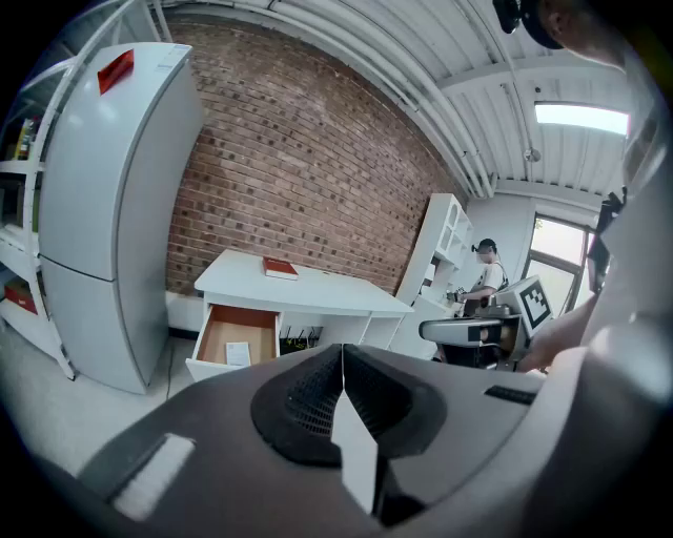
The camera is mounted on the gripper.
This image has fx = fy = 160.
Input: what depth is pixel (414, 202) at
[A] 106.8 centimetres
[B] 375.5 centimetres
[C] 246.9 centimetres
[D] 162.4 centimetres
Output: D
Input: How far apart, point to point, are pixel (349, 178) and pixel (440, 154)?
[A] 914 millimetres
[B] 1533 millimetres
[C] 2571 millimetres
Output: B
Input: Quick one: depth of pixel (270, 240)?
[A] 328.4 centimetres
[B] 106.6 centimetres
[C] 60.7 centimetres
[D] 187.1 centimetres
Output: B
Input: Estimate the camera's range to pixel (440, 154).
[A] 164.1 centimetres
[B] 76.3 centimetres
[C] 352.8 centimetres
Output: A
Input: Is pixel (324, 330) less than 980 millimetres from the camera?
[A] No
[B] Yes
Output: A
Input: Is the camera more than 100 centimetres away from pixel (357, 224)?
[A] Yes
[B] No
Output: A
